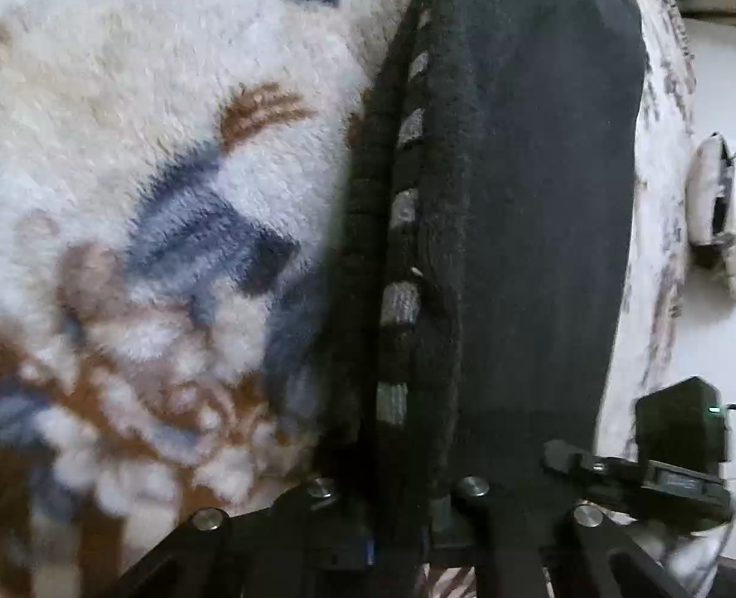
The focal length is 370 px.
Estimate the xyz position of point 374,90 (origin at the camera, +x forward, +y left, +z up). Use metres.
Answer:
(0.098, -0.001, 0.062)

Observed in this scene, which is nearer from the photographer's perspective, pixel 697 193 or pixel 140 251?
pixel 140 251

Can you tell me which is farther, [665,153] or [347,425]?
[665,153]

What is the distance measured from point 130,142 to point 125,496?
8.6 cm

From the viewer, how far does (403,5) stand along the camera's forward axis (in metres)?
0.097

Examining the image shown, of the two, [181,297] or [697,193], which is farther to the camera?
[697,193]

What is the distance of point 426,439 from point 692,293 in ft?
2.955

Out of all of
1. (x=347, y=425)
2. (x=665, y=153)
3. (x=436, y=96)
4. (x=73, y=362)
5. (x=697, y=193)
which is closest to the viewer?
(x=73, y=362)

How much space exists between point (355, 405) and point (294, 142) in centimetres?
7.8

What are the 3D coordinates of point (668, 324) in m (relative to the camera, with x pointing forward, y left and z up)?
(0.496, -0.528, -0.038)

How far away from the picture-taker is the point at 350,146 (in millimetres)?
98

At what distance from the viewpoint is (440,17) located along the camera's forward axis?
0.294ft

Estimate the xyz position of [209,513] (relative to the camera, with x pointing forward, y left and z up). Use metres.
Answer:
(0.069, 0.038, -0.049)

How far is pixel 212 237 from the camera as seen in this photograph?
8.1 cm

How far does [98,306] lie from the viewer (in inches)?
2.59

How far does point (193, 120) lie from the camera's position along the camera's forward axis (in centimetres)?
7.1

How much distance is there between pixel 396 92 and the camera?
102mm

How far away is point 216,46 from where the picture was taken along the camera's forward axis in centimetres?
6.8

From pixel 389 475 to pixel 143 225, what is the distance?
0.269ft

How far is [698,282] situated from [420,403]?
0.916 metres

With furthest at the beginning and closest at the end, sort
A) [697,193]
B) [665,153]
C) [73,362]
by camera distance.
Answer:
[697,193] > [665,153] > [73,362]

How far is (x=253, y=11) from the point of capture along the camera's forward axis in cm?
7.0

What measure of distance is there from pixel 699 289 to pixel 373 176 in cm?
90.6
